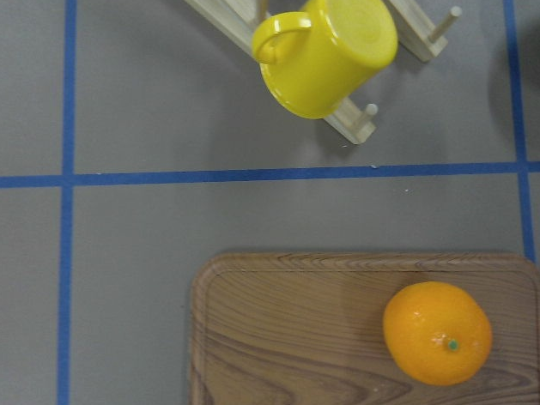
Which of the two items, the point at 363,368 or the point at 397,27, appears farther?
the point at 397,27

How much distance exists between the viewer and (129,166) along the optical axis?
0.347m

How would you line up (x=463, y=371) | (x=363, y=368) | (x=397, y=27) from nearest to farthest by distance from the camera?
(x=463, y=371) → (x=363, y=368) → (x=397, y=27)

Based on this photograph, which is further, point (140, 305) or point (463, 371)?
point (140, 305)

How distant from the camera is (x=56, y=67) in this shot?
35.2 centimetres

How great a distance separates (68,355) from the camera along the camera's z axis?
33.1 centimetres

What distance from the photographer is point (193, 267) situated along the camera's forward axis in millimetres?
341

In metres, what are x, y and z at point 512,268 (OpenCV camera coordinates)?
(0.208, 0.057, 0.340)

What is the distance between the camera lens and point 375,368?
0.326 meters

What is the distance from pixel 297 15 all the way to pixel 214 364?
0.265m

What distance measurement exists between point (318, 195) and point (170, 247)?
13.7 centimetres

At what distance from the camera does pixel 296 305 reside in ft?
1.080

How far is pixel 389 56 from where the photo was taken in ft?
0.852

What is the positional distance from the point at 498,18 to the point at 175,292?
38.7 cm

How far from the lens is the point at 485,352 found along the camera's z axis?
0.924ft

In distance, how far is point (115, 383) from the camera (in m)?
0.329

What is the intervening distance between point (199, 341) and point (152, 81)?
22.7 cm

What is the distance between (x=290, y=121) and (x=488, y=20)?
0.211 m

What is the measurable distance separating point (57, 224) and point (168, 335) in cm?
13.4

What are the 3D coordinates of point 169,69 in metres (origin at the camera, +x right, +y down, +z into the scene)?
(-0.089, -0.119, 0.355)

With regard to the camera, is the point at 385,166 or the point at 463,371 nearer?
the point at 463,371

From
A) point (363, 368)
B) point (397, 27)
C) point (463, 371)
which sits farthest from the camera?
point (397, 27)

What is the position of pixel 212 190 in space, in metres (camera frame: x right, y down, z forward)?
(-0.050, -0.010, 0.348)
